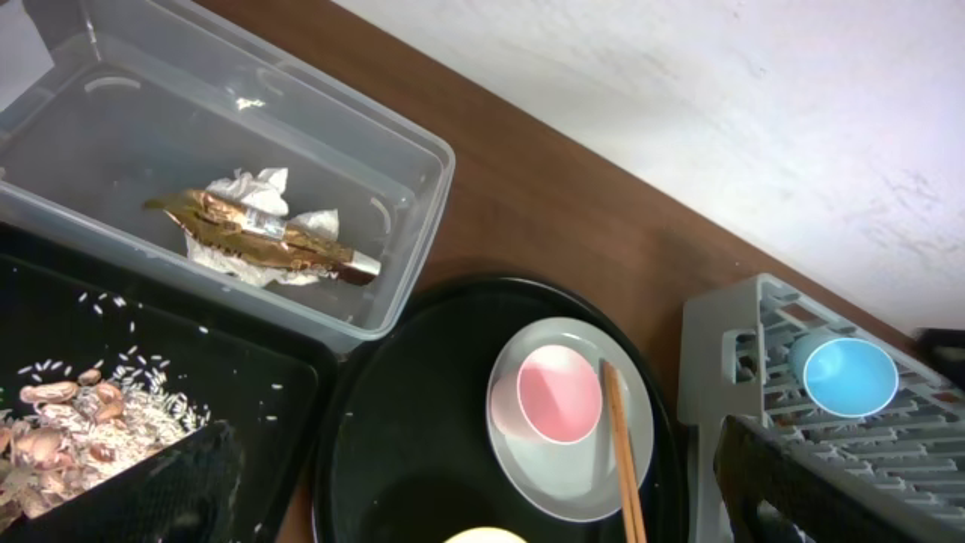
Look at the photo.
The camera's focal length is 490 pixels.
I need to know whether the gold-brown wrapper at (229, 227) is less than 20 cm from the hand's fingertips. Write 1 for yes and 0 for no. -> 0
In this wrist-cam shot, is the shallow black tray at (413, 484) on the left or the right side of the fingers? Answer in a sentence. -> In the photo, the shallow black tray at (413, 484) is found to the left of the gripper.
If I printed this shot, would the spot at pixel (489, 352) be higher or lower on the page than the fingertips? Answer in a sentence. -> The spot at pixel (489, 352) is higher in the shot.
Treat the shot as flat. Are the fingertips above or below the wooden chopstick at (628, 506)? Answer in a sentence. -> In the shot, the fingertips are above the wooden chopstick at (628, 506).
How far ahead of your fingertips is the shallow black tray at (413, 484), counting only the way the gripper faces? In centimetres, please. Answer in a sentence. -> The forward distance from the fingertips along the tool axis to the shallow black tray at (413, 484) is 21.6 cm.
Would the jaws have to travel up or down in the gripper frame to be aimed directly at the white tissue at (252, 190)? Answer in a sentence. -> To aim directly at the white tissue at (252, 190), the end effector must shift, in its own frame, down.
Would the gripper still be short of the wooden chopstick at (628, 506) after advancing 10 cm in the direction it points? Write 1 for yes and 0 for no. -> 1
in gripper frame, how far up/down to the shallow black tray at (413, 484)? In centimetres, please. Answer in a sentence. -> In the gripper frame, the vertical correction needed to align with the shallow black tray at (413, 484) is 26.5 cm down.
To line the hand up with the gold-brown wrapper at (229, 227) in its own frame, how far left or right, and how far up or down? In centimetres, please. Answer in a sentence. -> The in-plane displacement from the gripper axis to the gold-brown wrapper at (229, 227) amounts to 19.1 cm left and 5.7 cm down.
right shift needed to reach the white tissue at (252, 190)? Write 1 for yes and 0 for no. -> 0
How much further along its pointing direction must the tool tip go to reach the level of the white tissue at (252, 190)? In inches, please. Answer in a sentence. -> The forward offset of the white tissue at (252, 190) from the gripper's fingertips along the approach axis is 11.8 in.
